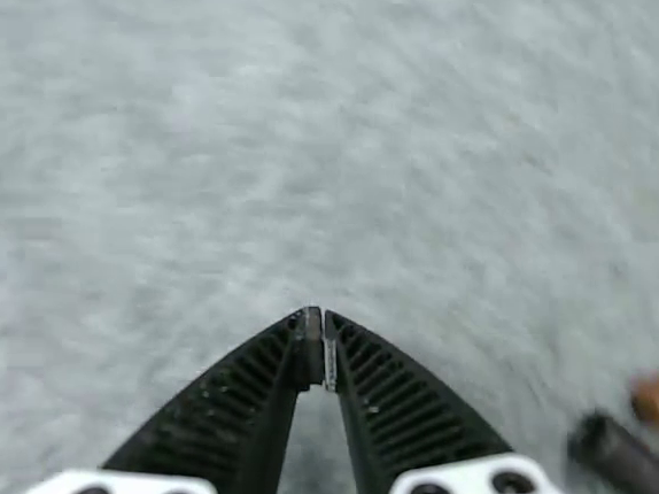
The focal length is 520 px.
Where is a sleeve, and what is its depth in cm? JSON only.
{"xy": [627, 465], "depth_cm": 15.1}
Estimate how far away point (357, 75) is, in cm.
18.0
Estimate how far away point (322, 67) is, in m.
0.18
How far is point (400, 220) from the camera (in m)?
0.17
